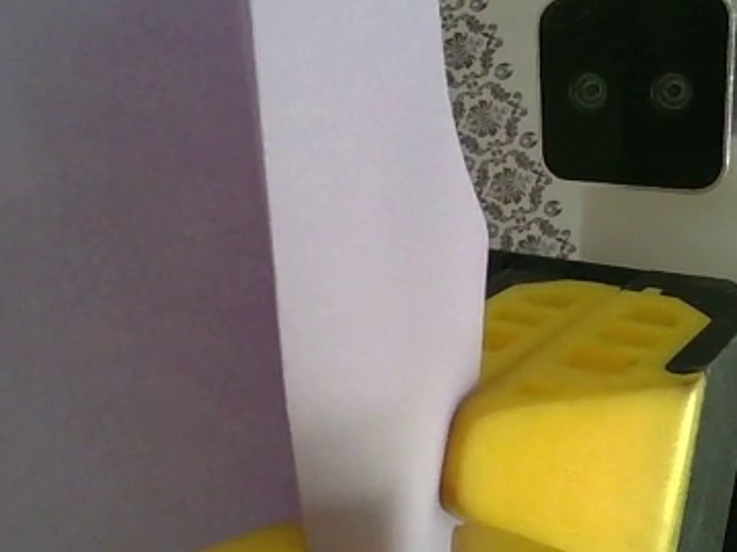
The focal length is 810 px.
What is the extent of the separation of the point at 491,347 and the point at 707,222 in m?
0.071

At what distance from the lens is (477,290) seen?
11.0 centimetres

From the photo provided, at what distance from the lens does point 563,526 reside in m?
0.111

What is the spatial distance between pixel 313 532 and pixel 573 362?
5.6 cm

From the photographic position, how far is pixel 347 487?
0.300ft

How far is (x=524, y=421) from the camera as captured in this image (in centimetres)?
11.1

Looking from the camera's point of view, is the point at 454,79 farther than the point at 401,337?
Yes

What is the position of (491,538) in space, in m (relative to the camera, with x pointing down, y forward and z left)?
(0.028, 0.085, -0.013)

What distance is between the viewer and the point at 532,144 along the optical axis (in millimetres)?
658

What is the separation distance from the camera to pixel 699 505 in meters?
0.122

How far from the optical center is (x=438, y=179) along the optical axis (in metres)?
0.097

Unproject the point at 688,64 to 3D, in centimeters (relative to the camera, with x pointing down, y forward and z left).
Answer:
(-4.3, 16.3, -6.5)

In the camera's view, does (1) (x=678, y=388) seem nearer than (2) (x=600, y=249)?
Yes

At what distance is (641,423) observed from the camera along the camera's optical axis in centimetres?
11.2

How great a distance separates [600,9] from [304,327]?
0.120m

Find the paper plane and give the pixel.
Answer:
(1, 183)

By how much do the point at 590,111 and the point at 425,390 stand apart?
0.327 feet

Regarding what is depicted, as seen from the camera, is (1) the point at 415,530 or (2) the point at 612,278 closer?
(1) the point at 415,530
